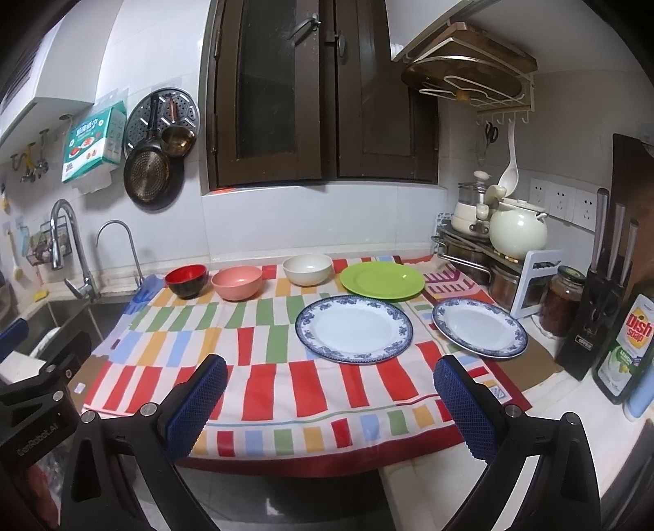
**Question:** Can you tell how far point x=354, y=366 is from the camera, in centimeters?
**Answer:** 34.3 centimeters

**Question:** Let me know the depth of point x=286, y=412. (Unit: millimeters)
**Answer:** 272 millimeters

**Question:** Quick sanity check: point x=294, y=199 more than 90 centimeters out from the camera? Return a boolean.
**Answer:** false

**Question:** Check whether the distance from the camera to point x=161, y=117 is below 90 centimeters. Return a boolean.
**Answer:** true

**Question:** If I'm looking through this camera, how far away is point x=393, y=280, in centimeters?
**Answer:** 60.2 centimeters

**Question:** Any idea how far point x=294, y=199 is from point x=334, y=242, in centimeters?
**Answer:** 16.1 centimeters

